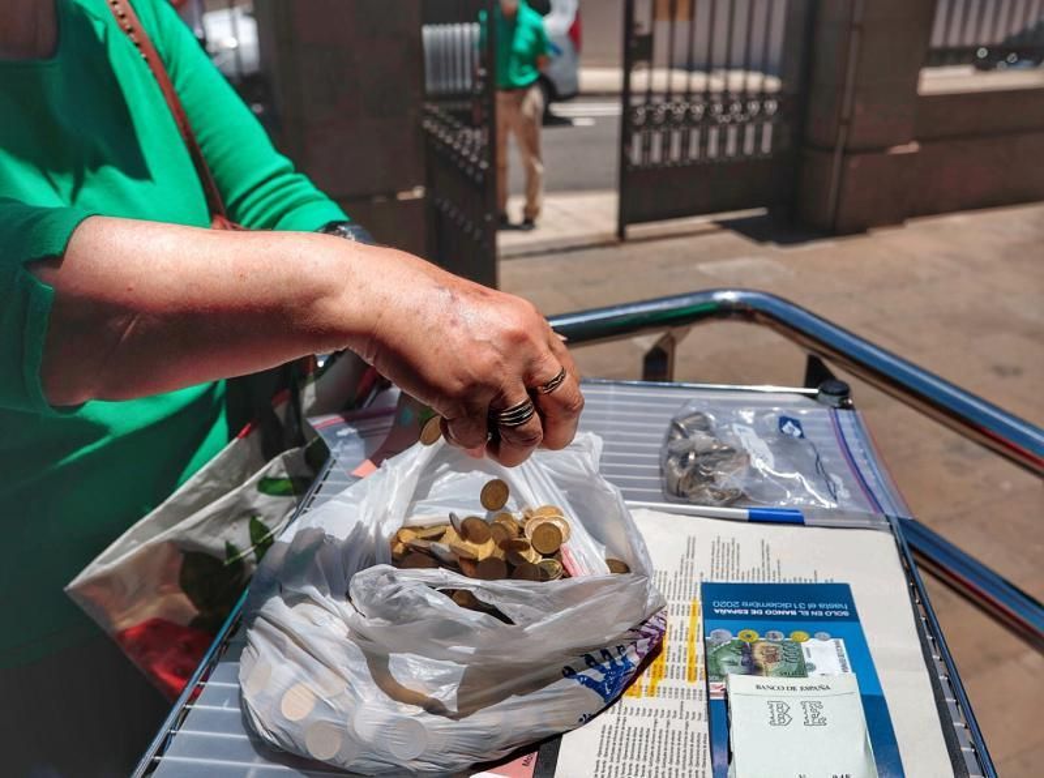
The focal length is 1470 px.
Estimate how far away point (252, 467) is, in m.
1.177
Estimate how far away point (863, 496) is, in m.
1.192
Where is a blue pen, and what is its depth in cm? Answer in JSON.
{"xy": [731, 512], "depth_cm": 116.8}
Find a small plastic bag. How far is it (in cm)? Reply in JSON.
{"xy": [754, 458], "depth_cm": 123.7}
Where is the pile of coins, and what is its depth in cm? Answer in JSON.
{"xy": [491, 544], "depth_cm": 106.3}
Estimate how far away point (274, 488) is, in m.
1.188
